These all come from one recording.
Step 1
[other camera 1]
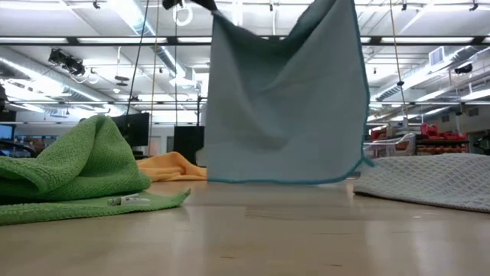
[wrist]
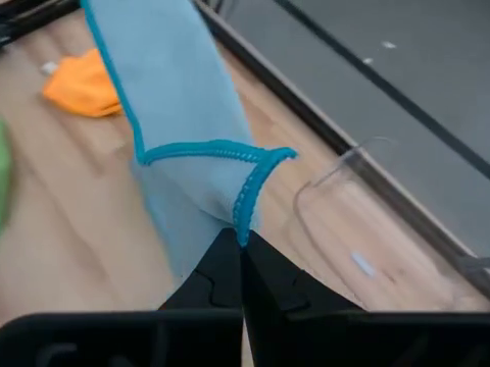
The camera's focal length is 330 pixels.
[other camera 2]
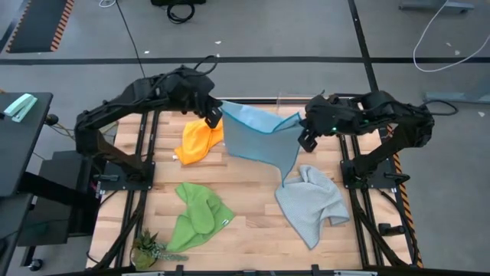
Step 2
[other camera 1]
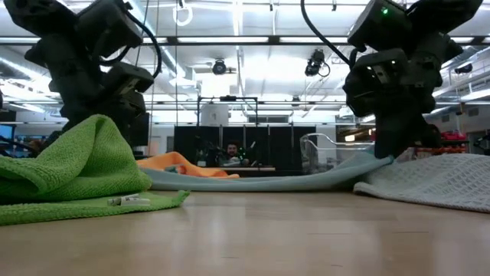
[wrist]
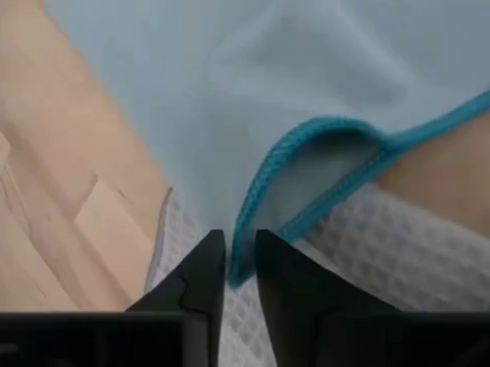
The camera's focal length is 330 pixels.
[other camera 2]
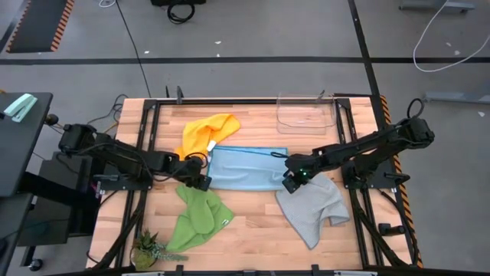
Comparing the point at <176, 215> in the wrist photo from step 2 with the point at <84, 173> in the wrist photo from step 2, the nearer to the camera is the point at <176, 215> in the wrist photo from step 2.
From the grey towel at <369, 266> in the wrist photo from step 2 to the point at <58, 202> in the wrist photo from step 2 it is 0.2 meters.
